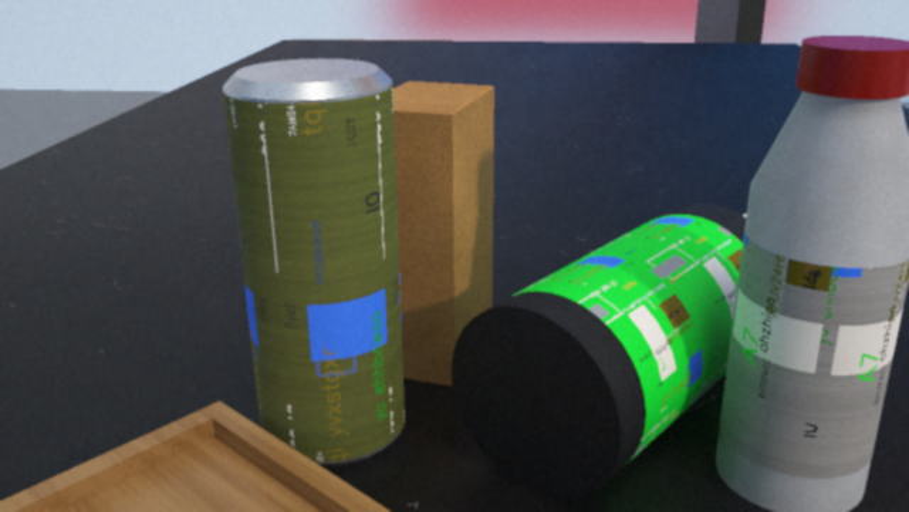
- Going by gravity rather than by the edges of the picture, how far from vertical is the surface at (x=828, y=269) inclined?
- About 1°.
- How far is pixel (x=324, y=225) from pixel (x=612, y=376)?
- About 98 mm.
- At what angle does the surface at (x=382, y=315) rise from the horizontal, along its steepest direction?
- About 90°.
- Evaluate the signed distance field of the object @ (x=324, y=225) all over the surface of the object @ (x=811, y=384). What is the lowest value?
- About 112 mm.
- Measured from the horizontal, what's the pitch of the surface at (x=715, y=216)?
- About 9°.
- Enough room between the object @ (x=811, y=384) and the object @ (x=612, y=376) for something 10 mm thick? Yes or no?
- No.
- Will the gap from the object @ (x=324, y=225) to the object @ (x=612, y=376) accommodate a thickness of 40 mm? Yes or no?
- No.
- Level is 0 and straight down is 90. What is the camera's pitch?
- About 22°.
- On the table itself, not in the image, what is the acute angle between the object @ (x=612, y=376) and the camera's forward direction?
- About 41°.
